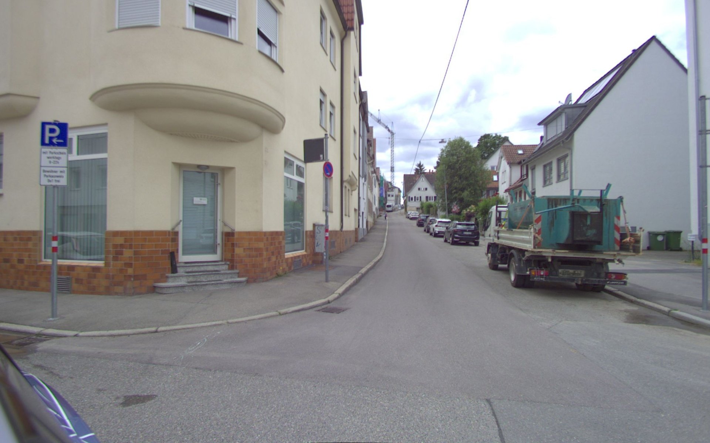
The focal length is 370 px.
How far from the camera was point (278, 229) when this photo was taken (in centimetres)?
990

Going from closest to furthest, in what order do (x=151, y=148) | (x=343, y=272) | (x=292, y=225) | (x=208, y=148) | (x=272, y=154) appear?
(x=151, y=148)
(x=208, y=148)
(x=272, y=154)
(x=343, y=272)
(x=292, y=225)

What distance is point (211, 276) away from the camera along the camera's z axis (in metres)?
8.18

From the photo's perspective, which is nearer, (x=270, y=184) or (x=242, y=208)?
(x=242, y=208)

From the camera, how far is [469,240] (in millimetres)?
23764

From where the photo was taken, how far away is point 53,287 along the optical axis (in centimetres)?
808

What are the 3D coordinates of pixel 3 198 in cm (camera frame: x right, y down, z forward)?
(-815, -50, 868)

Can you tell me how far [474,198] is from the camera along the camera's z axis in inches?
1822

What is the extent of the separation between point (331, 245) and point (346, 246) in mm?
3588

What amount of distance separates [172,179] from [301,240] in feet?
16.2

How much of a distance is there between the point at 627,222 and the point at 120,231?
1047cm

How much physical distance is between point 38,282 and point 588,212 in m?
11.9

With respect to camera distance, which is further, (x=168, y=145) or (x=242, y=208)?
(x=242, y=208)

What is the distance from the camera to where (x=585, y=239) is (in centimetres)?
752

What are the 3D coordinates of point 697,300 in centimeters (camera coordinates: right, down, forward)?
(675, 152, 715)

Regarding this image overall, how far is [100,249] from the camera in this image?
825 centimetres

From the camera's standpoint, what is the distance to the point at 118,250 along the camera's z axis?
750 cm

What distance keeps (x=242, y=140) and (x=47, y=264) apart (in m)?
5.01

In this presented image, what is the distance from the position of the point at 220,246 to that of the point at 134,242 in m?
1.81

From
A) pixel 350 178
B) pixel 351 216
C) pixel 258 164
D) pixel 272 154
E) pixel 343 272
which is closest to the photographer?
pixel 258 164

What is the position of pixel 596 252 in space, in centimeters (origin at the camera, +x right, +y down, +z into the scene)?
(503, 64, 752)

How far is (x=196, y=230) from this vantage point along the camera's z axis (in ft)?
27.9

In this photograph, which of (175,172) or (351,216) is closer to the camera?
(175,172)
